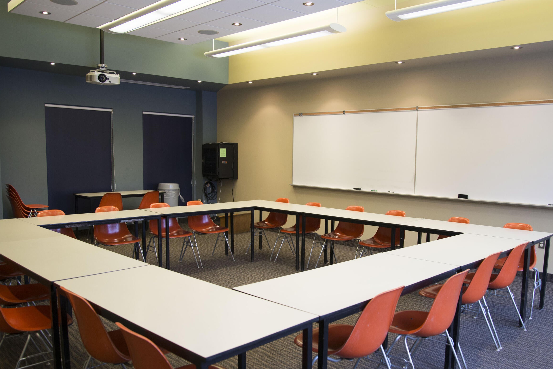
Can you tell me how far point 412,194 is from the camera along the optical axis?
21.4 ft

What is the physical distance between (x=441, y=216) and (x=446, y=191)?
1.22 feet

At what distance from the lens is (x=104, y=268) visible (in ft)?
9.69

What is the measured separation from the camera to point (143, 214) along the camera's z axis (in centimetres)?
536

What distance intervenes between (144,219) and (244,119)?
437 centimetres

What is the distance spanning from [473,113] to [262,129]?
4.18 metres

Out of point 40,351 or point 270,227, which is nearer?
point 40,351

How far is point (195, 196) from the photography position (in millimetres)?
9936

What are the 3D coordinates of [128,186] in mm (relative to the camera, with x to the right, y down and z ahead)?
(-2887, 45, 8948)

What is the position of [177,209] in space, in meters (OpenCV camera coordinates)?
(-1.30, 0.33, 5.96)

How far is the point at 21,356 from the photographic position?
268 cm

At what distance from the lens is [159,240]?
540 cm

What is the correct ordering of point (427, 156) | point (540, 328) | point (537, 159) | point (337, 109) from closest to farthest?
point (540, 328), point (537, 159), point (427, 156), point (337, 109)

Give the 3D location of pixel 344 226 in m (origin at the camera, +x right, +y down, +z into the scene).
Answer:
(0.94, 0.59, 6.12)

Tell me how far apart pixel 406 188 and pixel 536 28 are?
8.78 feet

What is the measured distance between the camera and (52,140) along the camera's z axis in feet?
26.5

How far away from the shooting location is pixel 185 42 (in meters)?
6.89

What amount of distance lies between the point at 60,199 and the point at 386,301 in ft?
24.4

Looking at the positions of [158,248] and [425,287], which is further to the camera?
[158,248]

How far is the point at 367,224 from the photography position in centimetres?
507

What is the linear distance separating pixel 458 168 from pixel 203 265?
3.72 metres

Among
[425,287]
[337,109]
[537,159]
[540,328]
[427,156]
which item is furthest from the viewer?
[337,109]

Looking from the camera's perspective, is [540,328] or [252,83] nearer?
[540,328]
